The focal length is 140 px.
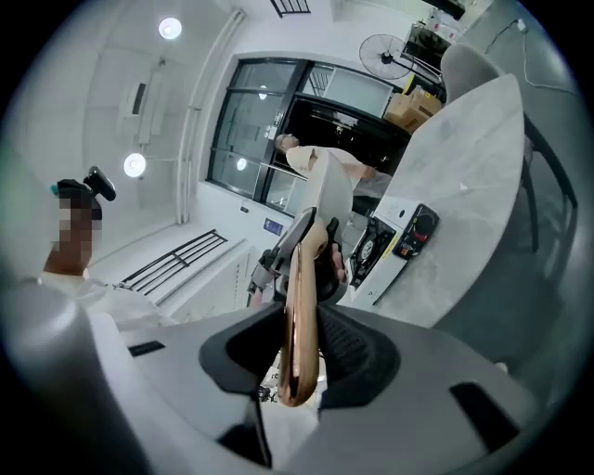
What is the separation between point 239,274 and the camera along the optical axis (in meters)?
3.644

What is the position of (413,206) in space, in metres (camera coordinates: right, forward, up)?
(0.260, 0.266, 0.069)

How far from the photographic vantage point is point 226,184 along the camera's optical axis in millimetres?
3199

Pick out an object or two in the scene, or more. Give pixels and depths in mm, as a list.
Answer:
- wooden handle (300, 305): 99 mm

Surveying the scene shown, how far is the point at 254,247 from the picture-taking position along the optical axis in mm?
3286

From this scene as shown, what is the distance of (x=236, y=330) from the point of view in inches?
2.37

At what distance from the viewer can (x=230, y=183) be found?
316.9 centimetres

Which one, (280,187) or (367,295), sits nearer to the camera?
(367,295)

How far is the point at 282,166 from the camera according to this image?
2664mm

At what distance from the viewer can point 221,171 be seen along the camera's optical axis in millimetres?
3114

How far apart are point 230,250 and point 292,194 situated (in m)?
1.841

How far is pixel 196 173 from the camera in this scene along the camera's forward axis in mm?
2908

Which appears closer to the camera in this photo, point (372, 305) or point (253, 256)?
point (372, 305)

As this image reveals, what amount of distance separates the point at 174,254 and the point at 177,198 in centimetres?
148.3

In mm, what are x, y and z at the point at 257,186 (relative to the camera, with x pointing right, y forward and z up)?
(-919, 2933, 1093)

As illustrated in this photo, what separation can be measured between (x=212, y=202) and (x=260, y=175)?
4.722 ft

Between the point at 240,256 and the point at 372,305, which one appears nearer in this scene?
the point at 372,305

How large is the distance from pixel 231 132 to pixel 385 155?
3472 mm
